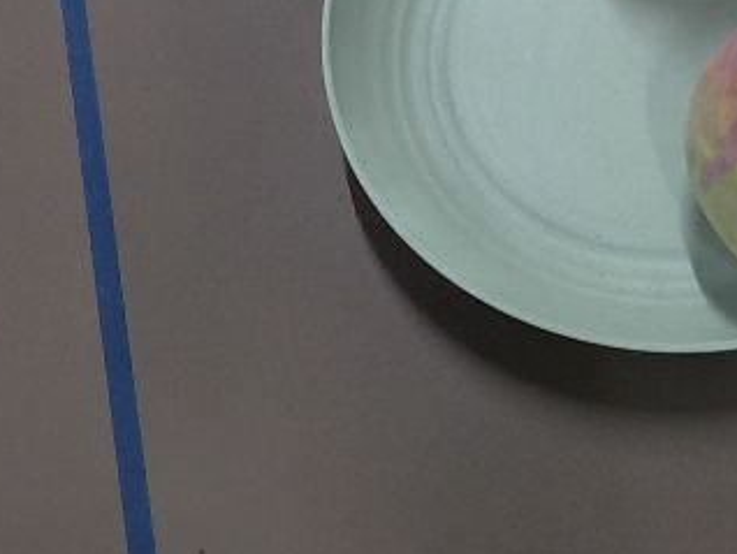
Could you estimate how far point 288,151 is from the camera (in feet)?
1.276

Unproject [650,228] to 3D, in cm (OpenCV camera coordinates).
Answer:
(9.2, -1.6, 35.0)

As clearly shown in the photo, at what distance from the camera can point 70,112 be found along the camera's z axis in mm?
411

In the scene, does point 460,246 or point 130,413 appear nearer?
point 460,246

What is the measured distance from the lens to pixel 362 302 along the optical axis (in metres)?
0.369

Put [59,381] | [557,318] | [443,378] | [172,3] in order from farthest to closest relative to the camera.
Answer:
1. [172,3]
2. [59,381]
3. [443,378]
4. [557,318]

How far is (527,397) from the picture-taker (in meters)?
0.350

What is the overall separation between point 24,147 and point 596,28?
0.714ft

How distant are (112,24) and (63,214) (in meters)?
0.078

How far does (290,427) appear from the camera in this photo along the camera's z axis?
363 millimetres

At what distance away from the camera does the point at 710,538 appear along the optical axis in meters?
0.328

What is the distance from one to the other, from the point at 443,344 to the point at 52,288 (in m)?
0.147

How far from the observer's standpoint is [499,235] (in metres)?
0.354

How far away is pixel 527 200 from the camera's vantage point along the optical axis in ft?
1.181

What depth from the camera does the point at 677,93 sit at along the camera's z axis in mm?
361

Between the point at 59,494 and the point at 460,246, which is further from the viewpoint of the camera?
the point at 59,494

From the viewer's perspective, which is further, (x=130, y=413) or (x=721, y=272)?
(x=130, y=413)

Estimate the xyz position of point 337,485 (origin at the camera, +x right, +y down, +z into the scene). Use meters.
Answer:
(-0.010, 0.070, 0.355)

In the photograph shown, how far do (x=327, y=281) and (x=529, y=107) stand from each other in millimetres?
92

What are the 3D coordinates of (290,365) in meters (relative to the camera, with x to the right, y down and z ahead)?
(-0.027, 0.030, 0.369)

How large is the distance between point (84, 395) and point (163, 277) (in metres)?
0.050

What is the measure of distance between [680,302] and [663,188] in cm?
4.1

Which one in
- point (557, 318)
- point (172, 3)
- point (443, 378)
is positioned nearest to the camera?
point (557, 318)
